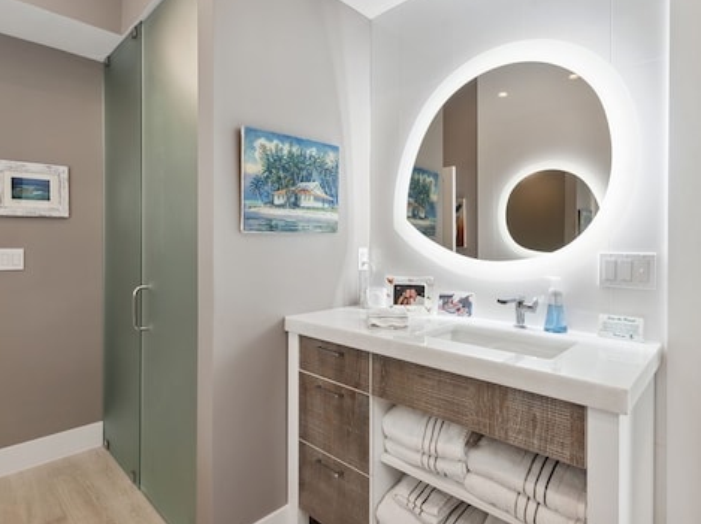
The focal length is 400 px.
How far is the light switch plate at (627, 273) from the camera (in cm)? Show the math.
Endpoints: (599, 270), (656, 271)
Real span ≈ 19.3 cm
Span in the image = √((656 − 599)² + (271 − 270)²) = 57 px
Depth = focal length × real span / span in the image = 400 × 19.3 / 57 = 135.4 cm
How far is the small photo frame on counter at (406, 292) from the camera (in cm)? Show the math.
Endpoints: (386, 283), (434, 283)
Real span ≈ 22.4 cm
Span in the image = 434 − 386 = 48 px
Depth = focal length × real span / span in the image = 400 × 22.4 / 48 = 186.7 cm
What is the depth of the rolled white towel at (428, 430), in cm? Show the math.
Endpoints: (383, 418), (468, 449)
Real span ≈ 30.3 cm
Span in the image = √((468 − 383)² + (449 − 418)²) = 90 px
Depth = focal length × real span / span in the image = 400 × 30.3 / 90 = 134.7 cm
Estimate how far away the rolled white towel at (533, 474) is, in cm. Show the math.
Endpoints: (468, 450), (585, 505)
Real span ≈ 35.8 cm
Span in the image = √((585 − 468)² + (505 − 450)²) = 129 px
Depth = focal length × real span / span in the image = 400 × 35.8 / 129 = 111.0 cm
